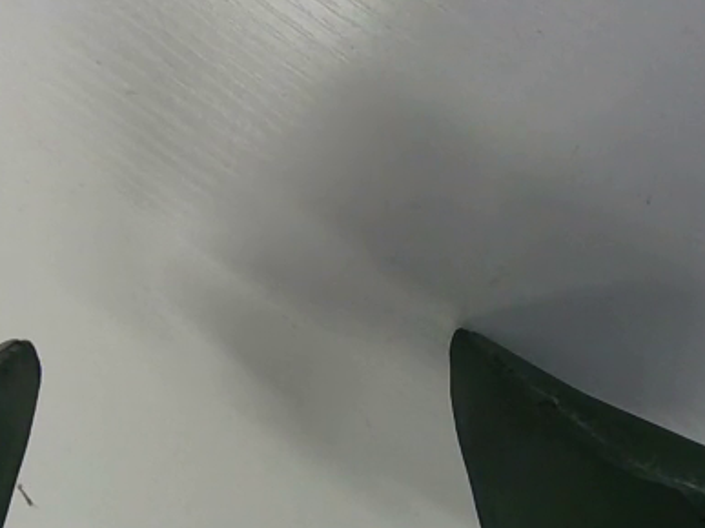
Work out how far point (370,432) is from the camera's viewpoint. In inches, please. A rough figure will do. Its depth is about 7 in.
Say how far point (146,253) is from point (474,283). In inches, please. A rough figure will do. Close to 3 in.
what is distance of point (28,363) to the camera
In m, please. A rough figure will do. 0.14 m, roughly.
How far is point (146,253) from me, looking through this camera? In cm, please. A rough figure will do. Its depth is about 17 cm.
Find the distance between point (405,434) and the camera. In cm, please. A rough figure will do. About 17 cm from the camera.
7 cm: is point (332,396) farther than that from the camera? yes
